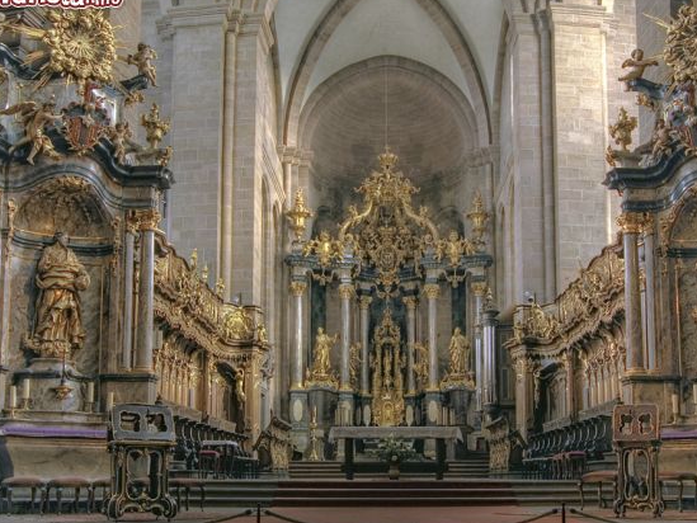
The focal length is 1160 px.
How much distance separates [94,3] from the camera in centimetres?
1614

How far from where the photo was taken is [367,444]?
99.3ft

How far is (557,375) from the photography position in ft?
76.5

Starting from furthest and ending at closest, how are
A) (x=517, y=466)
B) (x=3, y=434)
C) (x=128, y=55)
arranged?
(x=517, y=466) > (x=128, y=55) > (x=3, y=434)

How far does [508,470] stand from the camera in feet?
70.3

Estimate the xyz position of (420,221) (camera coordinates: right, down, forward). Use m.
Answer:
(2.16, -1.19, 34.67)

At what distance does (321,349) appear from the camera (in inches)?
1309

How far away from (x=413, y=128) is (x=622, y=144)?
21.9m

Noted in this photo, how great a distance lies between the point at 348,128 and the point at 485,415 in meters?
13.4

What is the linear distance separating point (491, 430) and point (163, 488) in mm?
12824

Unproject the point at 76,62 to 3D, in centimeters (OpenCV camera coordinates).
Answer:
(-357, -261, 1545)

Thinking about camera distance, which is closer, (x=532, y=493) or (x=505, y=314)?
(x=532, y=493)

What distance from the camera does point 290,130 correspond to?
115 ft

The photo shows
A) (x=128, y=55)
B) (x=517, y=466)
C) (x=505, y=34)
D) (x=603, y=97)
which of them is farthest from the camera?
(x=505, y=34)

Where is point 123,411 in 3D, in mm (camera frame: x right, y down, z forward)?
(-2225, 1491, 11619)

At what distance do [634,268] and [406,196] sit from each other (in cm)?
1929

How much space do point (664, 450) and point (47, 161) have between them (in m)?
8.53

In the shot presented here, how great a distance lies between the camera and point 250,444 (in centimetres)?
2456

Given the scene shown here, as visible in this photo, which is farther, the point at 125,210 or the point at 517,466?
the point at 517,466

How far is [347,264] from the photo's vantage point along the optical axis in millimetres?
34273

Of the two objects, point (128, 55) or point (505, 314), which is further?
point (505, 314)

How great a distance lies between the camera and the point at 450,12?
109 feet

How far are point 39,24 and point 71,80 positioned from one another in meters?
0.89
